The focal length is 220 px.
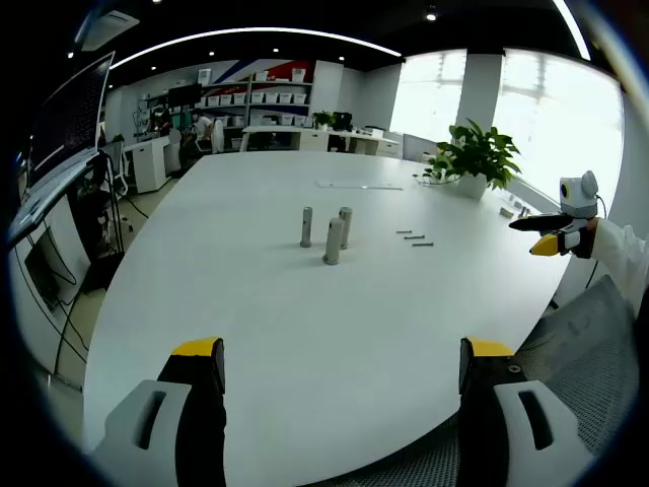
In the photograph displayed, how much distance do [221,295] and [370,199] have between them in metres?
0.55

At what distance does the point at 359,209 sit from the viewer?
0.59 metres

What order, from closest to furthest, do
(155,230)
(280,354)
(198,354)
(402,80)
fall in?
1. (198,354)
2. (280,354)
3. (155,230)
4. (402,80)

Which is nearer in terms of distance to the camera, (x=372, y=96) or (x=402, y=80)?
(x=402, y=80)

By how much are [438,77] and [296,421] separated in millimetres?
3761

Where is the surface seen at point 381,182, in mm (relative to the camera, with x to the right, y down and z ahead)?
(199, -304, 948)

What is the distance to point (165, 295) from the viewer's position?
0.23 metres

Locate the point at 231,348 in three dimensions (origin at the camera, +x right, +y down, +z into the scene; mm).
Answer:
(-115, 108, 192)

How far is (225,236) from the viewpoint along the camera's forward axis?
0.39 meters

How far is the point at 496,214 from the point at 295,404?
1081mm

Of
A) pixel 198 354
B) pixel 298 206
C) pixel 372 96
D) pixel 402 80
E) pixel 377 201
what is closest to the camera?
pixel 198 354

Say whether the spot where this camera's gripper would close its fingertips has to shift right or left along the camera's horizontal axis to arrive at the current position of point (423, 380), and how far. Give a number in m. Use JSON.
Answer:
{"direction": "right", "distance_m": 0.085}

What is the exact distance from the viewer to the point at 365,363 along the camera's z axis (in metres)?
0.20

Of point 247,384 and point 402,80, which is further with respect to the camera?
point 402,80

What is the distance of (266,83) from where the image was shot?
141.09 inches

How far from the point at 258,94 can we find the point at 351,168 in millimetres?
4330

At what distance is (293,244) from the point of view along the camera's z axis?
1.291 feet

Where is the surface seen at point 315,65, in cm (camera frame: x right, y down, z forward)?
(-55.1, -441.0, 378.0)

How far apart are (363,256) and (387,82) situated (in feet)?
14.63

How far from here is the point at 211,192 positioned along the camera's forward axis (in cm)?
63.1

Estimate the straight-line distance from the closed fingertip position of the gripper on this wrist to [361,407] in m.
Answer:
0.10

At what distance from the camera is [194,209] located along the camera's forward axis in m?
0.49

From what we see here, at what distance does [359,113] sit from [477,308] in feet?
17.07

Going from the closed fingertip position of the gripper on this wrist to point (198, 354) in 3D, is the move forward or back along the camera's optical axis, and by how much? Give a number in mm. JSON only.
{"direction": "back", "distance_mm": 41}

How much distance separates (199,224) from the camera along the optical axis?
423 mm

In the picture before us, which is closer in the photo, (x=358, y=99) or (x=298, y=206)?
(x=298, y=206)

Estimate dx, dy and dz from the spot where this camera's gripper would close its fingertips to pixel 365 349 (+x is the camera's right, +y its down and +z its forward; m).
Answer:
(0.026, 0.053, 0.101)
